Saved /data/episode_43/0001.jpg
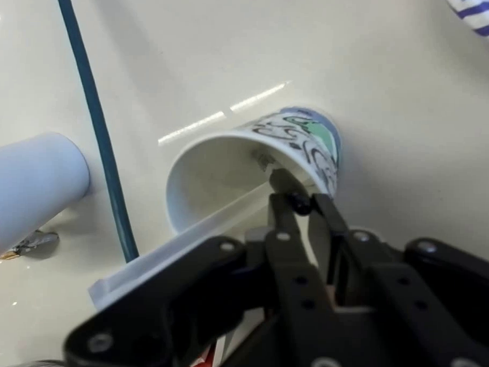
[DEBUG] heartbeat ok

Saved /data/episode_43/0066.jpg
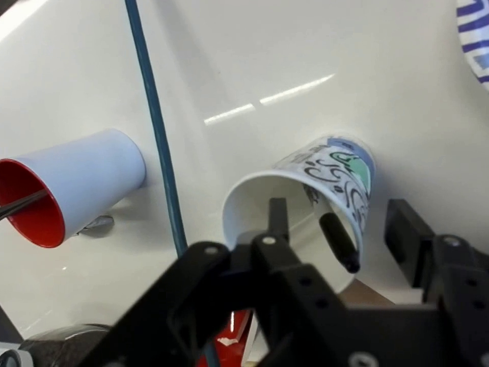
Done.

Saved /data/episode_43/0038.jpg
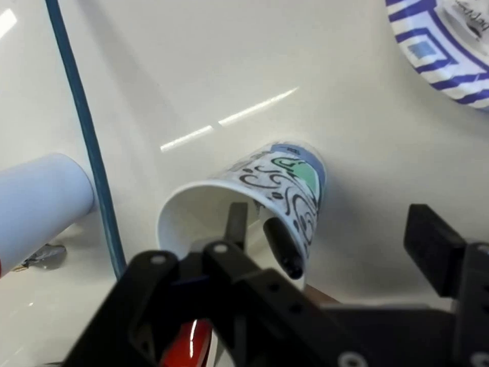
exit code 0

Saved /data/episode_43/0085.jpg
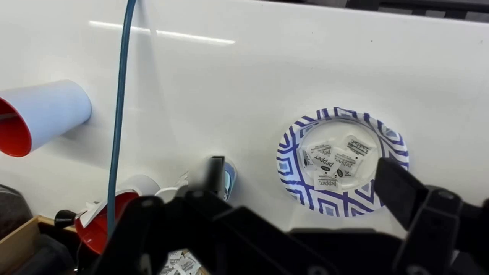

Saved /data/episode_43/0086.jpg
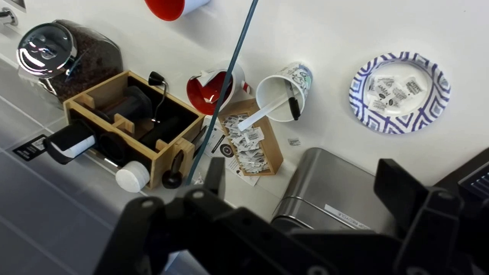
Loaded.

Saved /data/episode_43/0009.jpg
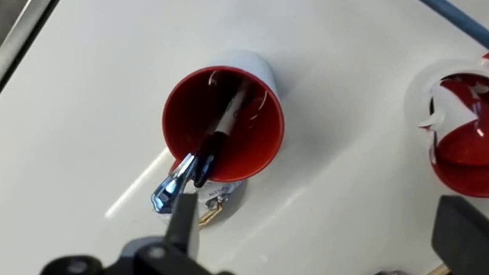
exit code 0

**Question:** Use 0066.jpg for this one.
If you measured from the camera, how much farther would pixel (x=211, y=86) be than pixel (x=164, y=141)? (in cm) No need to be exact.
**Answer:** Estimated 4 cm.

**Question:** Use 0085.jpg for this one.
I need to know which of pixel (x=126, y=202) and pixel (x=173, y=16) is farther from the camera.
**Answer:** Pixel (x=126, y=202) is more distant.

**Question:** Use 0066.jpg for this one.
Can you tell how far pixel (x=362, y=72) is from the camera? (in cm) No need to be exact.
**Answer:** 27 cm, roughly.

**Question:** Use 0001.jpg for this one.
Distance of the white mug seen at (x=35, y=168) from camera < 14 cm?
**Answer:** no

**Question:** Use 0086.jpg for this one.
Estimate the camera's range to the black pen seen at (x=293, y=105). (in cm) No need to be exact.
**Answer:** It's roughly 47 cm from the lens.

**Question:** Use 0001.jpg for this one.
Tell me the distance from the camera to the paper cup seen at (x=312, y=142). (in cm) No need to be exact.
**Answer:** Its depth is about 20 cm.

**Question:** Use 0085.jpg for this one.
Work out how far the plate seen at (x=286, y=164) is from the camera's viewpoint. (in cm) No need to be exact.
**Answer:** The depth is 36 cm.

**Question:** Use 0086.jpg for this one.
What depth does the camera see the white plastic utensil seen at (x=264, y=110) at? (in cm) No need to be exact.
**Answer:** Depth: 49 cm.

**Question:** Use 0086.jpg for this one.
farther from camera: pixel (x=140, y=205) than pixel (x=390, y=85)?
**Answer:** no

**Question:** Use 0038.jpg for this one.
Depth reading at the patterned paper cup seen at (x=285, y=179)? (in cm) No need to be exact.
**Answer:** About 20 cm.

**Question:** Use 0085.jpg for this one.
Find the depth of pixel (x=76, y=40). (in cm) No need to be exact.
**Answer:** Close to 41 cm.

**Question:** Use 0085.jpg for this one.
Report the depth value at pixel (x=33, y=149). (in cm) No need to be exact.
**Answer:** The camera is 38 cm from pixel (x=33, y=149).

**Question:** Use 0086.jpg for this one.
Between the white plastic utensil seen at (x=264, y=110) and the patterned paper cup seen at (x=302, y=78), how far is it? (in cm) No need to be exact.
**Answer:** approx 9 cm

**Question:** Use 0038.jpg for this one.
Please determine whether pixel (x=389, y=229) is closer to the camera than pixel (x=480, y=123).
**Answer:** no

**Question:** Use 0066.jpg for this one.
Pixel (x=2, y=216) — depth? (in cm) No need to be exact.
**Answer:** About 37 cm from the camera.

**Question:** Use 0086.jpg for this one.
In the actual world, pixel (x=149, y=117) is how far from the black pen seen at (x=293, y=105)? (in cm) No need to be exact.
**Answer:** About 46 cm.

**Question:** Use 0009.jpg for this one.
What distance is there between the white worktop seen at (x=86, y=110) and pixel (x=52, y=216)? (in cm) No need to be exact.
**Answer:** Roughly 14 cm.

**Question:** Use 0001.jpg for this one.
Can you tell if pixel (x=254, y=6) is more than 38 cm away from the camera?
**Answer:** no

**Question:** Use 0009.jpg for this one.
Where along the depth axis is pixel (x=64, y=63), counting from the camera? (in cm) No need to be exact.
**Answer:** The depth is 43 cm.

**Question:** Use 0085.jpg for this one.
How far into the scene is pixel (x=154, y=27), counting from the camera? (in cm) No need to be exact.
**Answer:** That's 37 cm.

